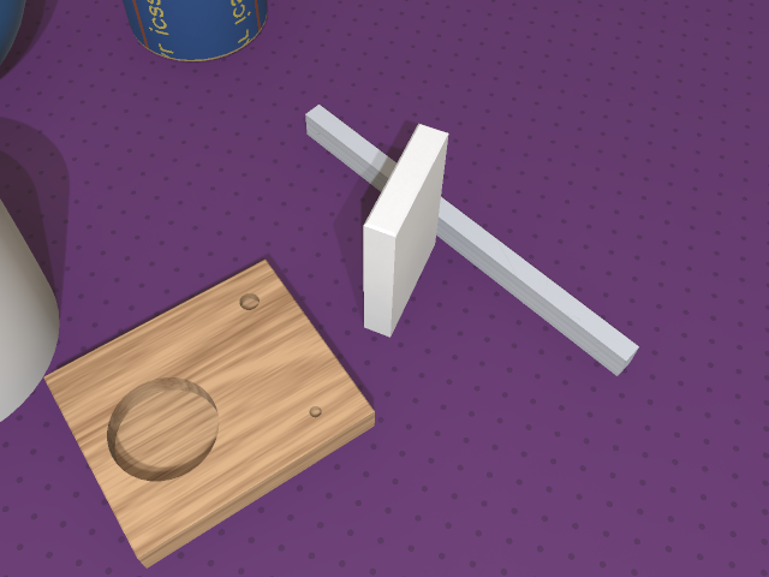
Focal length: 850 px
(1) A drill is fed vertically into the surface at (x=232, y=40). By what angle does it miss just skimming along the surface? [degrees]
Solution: 0°
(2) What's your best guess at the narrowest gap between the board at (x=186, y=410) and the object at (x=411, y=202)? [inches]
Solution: 0.7 in
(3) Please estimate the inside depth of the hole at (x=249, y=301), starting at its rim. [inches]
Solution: 0.2 in
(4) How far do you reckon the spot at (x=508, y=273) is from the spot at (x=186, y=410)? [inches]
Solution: 5.2 in
